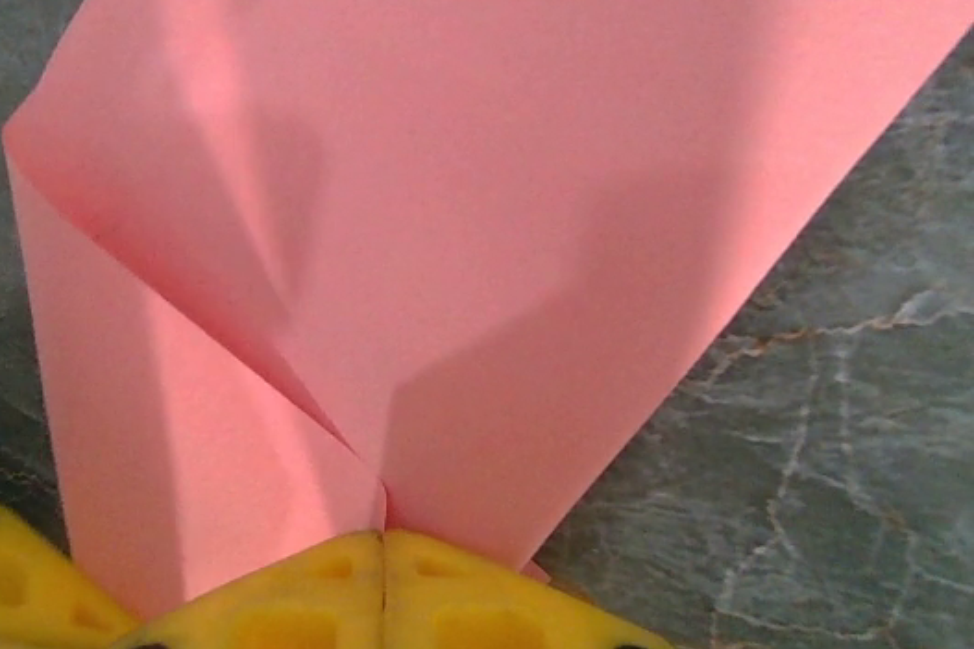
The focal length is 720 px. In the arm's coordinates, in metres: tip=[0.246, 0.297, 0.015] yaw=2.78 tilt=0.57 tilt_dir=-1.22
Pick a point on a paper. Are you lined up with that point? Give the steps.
Paper: at (409, 158)
Going straight down, the gripper lands at: (396, 564)
Offset right in the image ≈ 0.004 m
Offset up in the image ≈ 0.052 m
Image right, in the arm's axes = (cos(yaw), sin(yaw)) = (cos(2.78), sin(2.78)) = (-0.935, 0.354)
Image up, in the arm's axes = (-sin(yaw), cos(yaw)) = (-0.354, -0.935)
Move = offset right * image right + offset up * image up = 0.004 * (-0.935, 0.354) + 0.052 * (-0.354, -0.935) = (-0.022, -0.047) m
Target = tip + move = (0.246, 0.297) + (-0.022, -0.047) = (0.224, 0.250) m
Length of the move = sqrt((-0.022)^2 + (-0.047)^2) = 0.052 m
Lined up (within 0.02 m)? 0.052 >= 0.02, so no
